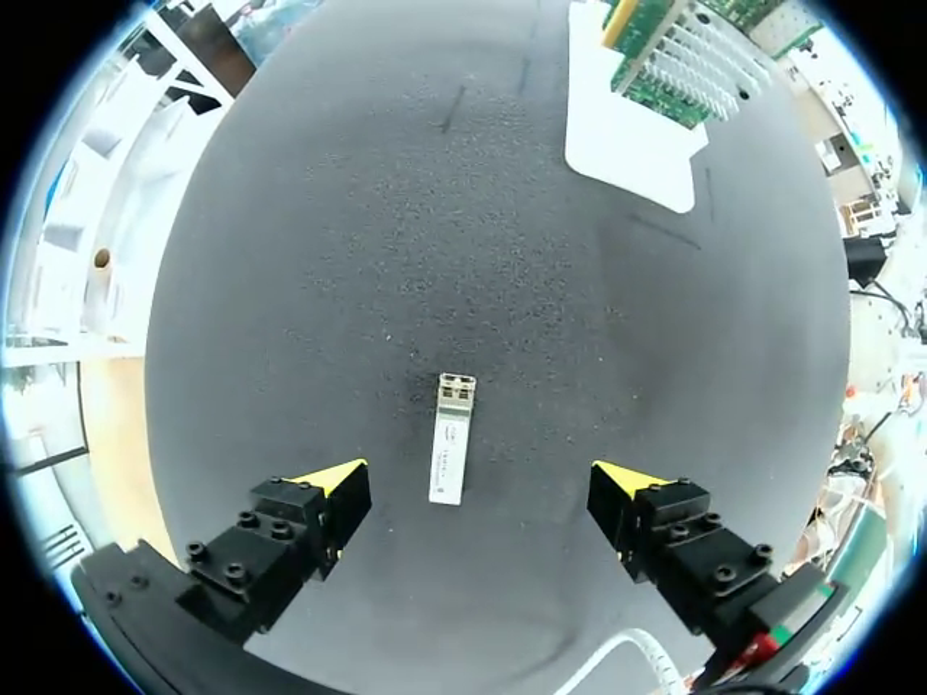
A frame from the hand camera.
the optical module aperture needed:
1.5 centimeters.
